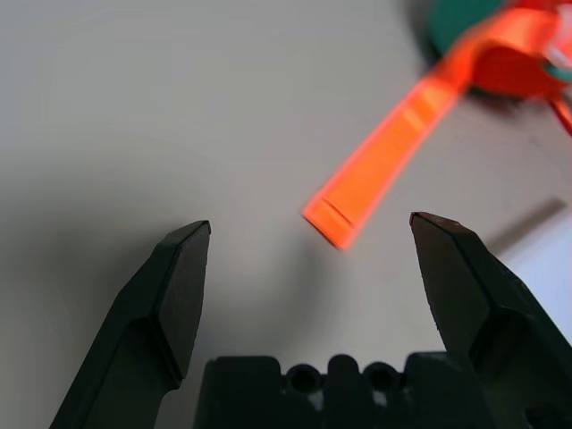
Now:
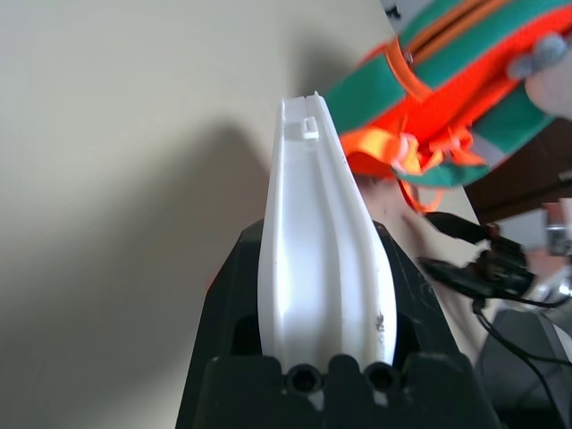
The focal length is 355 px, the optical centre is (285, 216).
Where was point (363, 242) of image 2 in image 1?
moved
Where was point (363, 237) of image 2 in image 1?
moved
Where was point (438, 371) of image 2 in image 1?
on the gripper
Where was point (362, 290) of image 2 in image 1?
moved
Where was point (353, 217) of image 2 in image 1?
moved
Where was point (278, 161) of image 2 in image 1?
moved
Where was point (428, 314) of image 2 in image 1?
on the gripper
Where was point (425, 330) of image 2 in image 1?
on the gripper
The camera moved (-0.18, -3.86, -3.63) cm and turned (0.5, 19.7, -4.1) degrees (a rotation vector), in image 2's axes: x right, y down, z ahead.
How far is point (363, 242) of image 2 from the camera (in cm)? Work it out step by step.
Match in image 1: it moved, so can't triangulate
Estimated depth ~ 8.4 cm
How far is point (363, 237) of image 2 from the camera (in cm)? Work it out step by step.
Match in image 1: it moved, so can't triangulate
Estimated depth ~ 8.5 cm
